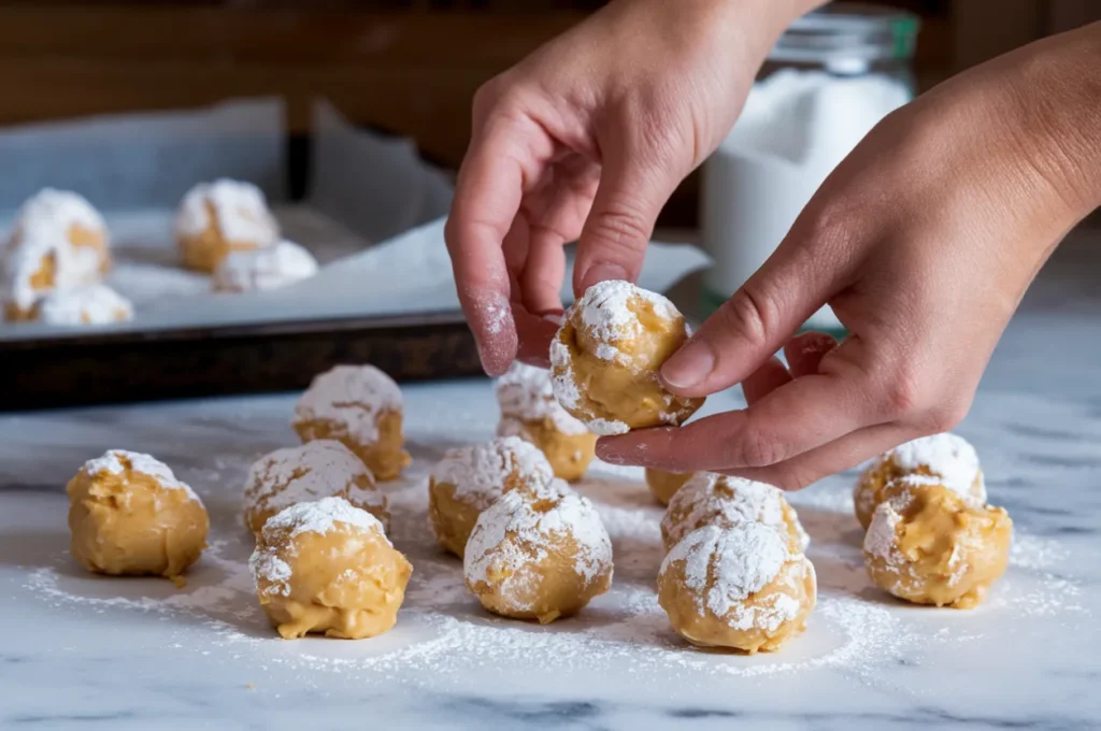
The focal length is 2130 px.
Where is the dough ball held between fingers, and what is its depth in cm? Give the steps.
Position in the image: (619, 359)
Opposite edges: (611, 281), (626, 431)
Size in pixels = sqrt((626 - 611)^2 + (431 - 281)^2) = 151 px
Actual size: about 3.8 cm
Distance from the camera = focal length * actual size / size in pixels = 2130 * 3.8 / 151 = 53.6 cm
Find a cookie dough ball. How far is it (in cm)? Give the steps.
Position in the image: (328, 572)
Opposite edges: (257, 545), (403, 599)
Size in pixels = sqrt((403 - 257)^2 + (599 - 545)^2) = 156 px
Actual size: about 3.9 cm
Distance from the camera = focal length * actual size / size in pixels = 2130 * 3.9 / 156 = 53.2 cm
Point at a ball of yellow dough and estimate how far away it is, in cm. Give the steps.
Position in the image: (737, 588)
Opposite edges: (657, 581), (815, 596)
Size in pixels = sqrt((815 - 657)^2 + (596 - 581)^2) = 159 px
Actual size: about 3.9 cm
Distance from the camera = focal length * actual size / size in pixels = 2130 * 3.9 / 159 = 52.2 cm
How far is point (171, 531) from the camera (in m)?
0.564
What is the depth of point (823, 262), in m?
0.492
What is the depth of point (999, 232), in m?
0.491
